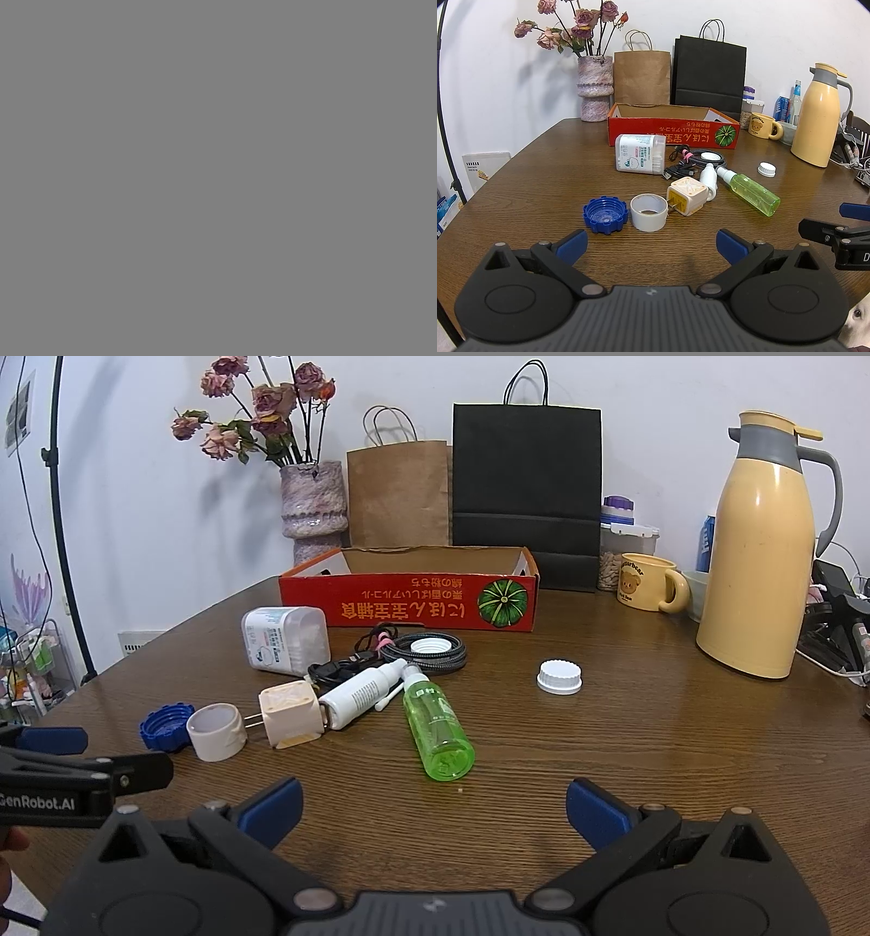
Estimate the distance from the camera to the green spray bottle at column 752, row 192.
About 278 millimeters
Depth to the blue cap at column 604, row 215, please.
About 244 millimeters
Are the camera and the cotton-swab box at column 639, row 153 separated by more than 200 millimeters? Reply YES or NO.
YES
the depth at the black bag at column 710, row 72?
About 613 millimeters
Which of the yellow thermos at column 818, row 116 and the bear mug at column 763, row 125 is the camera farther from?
The bear mug
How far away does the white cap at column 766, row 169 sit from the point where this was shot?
About 375 millimeters
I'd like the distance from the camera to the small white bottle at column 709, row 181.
About 292 millimeters
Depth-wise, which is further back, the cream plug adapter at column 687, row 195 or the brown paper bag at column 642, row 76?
The brown paper bag
